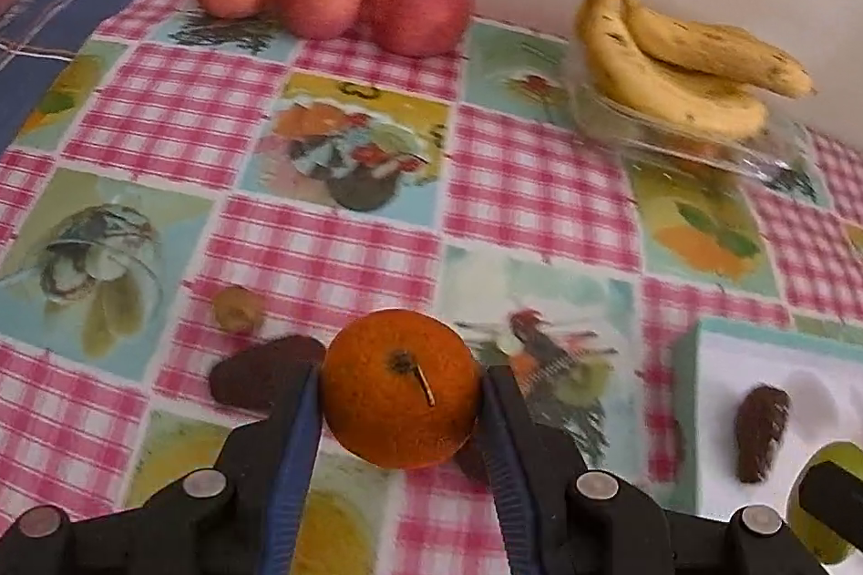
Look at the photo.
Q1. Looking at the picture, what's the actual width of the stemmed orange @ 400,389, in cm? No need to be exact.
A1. 3 cm.

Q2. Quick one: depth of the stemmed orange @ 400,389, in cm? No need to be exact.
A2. 10 cm.

